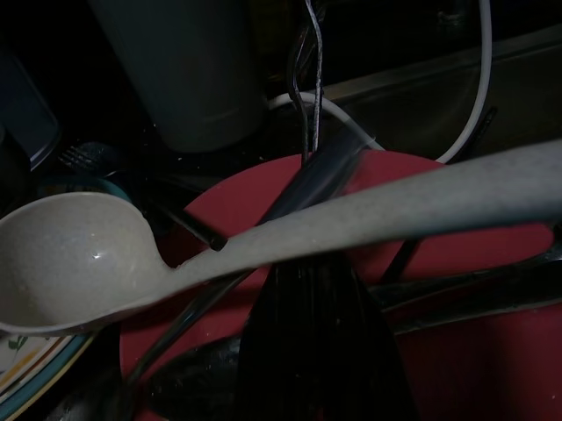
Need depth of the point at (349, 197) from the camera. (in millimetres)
70 mm
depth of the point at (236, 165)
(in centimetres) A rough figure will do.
30 cm
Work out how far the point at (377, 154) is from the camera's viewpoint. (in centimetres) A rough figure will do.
25 cm
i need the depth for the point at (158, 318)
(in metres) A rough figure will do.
0.18 m
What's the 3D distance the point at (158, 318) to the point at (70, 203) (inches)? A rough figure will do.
3 in
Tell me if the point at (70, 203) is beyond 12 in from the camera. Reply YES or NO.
NO
